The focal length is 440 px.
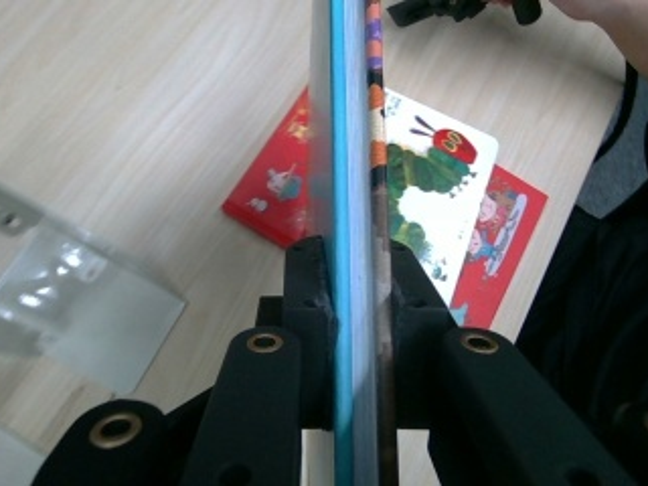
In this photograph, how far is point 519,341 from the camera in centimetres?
48.6

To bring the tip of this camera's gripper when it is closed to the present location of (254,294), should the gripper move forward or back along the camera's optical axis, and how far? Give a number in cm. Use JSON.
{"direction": "forward", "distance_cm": 24.7}

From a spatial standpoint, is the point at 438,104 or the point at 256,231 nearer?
the point at 256,231

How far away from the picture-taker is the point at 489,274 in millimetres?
387

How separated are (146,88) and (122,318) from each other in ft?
0.683

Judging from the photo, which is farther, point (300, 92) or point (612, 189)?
point (612, 189)

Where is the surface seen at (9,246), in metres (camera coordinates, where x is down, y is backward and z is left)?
(0.002, -0.337, 0.252)

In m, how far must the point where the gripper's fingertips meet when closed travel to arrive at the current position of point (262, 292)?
0.257

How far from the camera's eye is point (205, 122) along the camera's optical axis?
39.2 cm

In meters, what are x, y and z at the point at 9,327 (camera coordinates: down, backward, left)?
(0.064, -0.323, 0.241)

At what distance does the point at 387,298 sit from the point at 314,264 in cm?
2.1

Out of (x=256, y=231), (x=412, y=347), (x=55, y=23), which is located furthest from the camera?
(x=55, y=23)

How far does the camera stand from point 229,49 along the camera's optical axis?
16.33 inches

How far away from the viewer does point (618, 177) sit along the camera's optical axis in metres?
1.261

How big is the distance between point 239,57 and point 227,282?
21.7 centimetres

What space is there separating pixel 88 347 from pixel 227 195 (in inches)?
6.46

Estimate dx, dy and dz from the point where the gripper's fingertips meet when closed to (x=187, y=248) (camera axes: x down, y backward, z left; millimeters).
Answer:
(-2, -248, 120)

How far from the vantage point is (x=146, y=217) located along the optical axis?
361 mm

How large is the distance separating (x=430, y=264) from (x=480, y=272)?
54 mm

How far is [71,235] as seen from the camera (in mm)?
345

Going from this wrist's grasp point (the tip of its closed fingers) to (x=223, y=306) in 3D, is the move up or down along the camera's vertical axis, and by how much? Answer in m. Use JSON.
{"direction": "down", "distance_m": 0.045}

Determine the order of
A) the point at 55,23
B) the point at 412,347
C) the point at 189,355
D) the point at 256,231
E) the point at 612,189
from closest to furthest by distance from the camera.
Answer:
the point at 412,347 < the point at 189,355 < the point at 256,231 < the point at 55,23 < the point at 612,189

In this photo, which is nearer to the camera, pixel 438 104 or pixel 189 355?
pixel 189 355

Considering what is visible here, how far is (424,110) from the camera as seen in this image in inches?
15.96

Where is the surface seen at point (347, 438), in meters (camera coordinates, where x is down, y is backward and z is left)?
(0.033, -0.074, -0.004)

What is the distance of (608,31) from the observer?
40.6 centimetres

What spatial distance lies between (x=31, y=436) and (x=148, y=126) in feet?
0.861
